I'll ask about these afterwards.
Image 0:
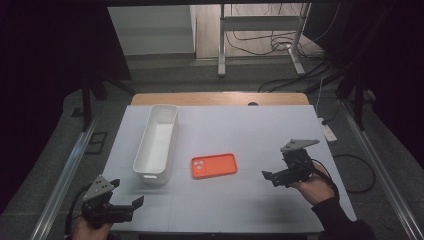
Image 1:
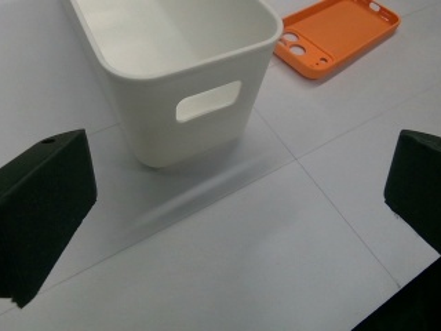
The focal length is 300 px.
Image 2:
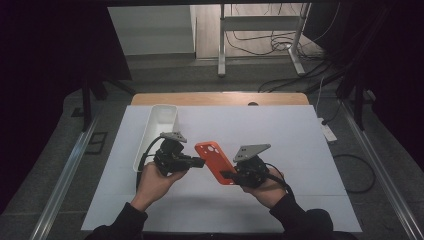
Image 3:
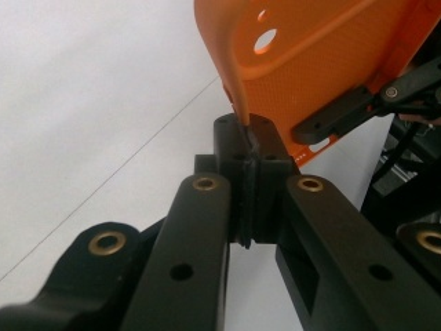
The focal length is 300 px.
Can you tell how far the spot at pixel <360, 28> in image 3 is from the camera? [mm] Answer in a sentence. The camera's distance to the spot at pixel <360, 28> in image 3 comes out to 124 mm.
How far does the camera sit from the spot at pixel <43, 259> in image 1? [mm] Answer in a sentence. The camera is separated from the spot at pixel <43, 259> in image 1 by 67 mm.
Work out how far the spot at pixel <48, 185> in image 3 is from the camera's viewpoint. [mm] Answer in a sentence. The distance from the camera to the spot at pixel <48, 185> in image 3 is 206 mm.
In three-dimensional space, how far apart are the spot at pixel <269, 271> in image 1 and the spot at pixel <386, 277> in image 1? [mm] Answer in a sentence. A string stretched from the spot at pixel <269, 271> in image 1 to the spot at pixel <386, 277> in image 1 would measure 76 mm.
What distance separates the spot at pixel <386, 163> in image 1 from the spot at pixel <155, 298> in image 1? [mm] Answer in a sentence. The distance of the spot at pixel <386, 163> in image 1 from the spot at pixel <155, 298> in image 1 is about 197 mm.
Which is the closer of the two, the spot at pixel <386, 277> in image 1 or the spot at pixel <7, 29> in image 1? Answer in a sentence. Comparing the spot at pixel <386, 277> in image 1 and the spot at pixel <7, 29> in image 1, the smaller distance from the camera belongs to the spot at pixel <386, 277> in image 1.
